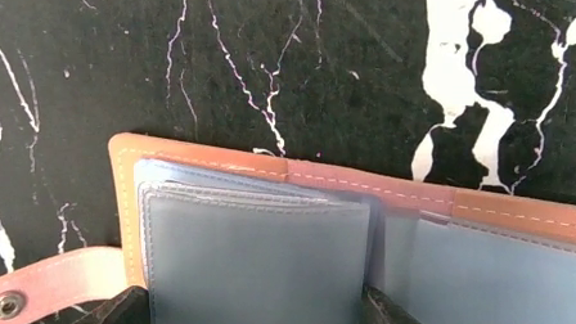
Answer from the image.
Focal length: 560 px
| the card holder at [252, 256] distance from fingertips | 1.6 cm |
